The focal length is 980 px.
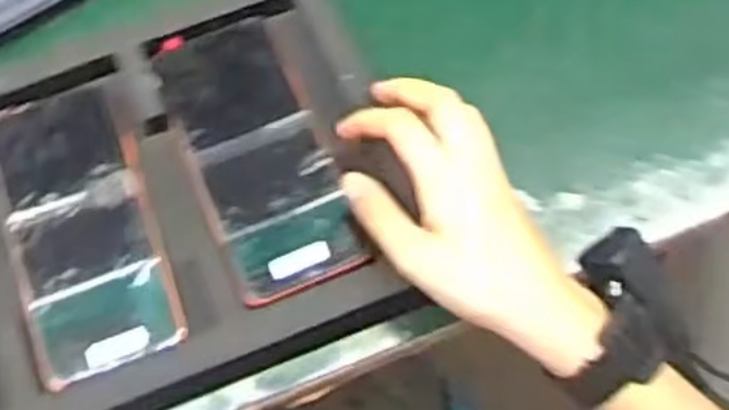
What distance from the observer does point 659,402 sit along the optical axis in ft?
1.597

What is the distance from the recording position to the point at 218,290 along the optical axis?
54.2 cm

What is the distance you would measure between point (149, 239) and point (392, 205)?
145mm

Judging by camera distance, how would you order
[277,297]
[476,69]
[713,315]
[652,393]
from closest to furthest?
[652,393] < [277,297] < [476,69] < [713,315]

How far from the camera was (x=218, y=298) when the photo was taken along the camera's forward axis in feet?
1.776

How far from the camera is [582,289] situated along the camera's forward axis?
0.509 metres

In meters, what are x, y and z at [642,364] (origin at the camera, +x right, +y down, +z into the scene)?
(0.135, 0.078, 0.484)

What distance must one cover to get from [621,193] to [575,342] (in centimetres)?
13.6

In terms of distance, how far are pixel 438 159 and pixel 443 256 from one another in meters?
0.051

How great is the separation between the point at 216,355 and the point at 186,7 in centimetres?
22.1

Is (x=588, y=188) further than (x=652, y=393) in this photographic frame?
Yes

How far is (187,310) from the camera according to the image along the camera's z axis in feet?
1.768

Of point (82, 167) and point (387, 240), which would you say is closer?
point (387, 240)

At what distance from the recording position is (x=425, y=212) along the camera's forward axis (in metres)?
0.506

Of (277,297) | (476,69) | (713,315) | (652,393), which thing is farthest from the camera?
(713,315)

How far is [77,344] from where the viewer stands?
0.528m

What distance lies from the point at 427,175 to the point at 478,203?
0.099ft

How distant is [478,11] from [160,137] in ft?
0.755

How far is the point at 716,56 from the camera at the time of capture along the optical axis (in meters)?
0.639

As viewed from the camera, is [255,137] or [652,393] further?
[255,137]

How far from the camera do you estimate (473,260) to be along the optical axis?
0.500 metres

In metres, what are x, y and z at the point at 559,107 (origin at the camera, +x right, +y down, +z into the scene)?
(0.123, -0.062, 0.623)

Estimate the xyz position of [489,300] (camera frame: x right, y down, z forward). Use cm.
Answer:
(6.3, 4.8, 49.7)
